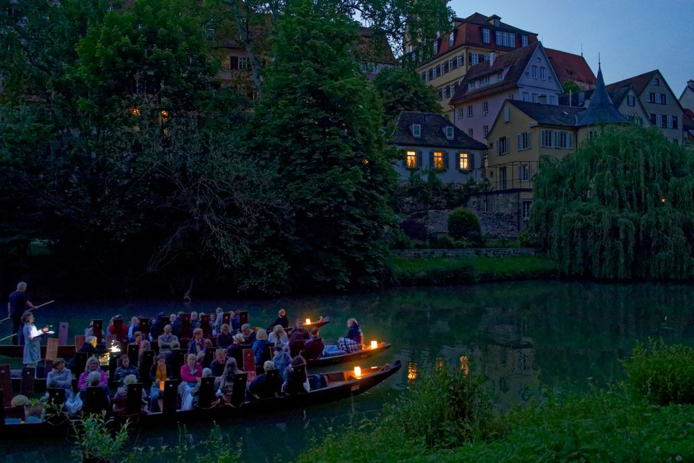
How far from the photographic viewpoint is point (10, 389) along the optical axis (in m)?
9.91

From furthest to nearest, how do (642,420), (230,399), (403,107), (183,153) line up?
(403,107)
(183,153)
(230,399)
(642,420)

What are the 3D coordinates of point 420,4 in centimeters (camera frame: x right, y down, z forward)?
(390, -1198, 3231)

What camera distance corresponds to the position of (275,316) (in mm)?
22250

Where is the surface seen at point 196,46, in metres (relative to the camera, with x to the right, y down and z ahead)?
(-6.30, -7.74, 25.55)

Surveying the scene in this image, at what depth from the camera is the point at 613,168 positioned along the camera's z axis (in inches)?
1276

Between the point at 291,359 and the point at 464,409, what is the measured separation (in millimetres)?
5135

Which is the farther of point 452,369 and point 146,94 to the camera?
point 146,94

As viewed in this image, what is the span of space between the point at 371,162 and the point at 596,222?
39.5 feet

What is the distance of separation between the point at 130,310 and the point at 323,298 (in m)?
7.94

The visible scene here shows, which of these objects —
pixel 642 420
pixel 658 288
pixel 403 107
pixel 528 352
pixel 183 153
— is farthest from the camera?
pixel 403 107

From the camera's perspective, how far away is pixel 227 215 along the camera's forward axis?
968 inches

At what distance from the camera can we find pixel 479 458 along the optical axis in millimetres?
5801

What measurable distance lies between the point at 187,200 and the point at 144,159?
7.02ft

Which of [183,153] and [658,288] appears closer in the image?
[183,153]

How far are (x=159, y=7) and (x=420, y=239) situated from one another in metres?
19.4

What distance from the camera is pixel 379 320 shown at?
21.2m

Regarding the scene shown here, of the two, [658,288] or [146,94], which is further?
[658,288]

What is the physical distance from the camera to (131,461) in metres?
6.50

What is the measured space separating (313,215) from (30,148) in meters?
11.2

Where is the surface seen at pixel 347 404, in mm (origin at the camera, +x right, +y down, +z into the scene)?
(6, 3219, 11398)

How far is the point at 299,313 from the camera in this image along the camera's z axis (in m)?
22.5

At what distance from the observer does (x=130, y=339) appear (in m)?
14.5
